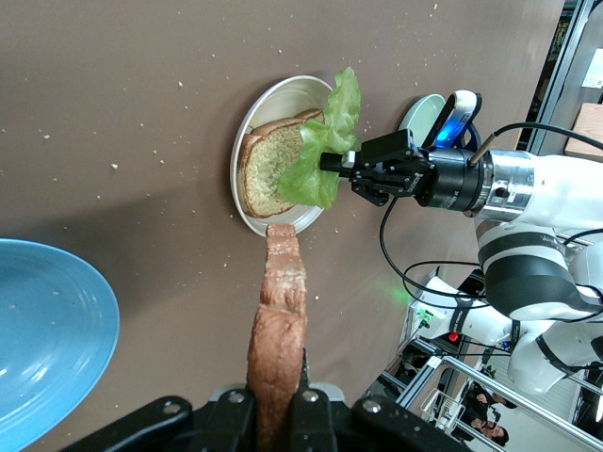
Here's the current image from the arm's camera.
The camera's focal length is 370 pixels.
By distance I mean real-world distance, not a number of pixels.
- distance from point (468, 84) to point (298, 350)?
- Straight line: 35.3 inches.
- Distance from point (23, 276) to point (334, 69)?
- About 15.9 inches.
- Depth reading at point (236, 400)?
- 4.5 inches, roughly.
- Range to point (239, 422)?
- I'd estimate 4.0 inches.
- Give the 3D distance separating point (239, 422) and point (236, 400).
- Roughly 0.5 inches in a straight line.
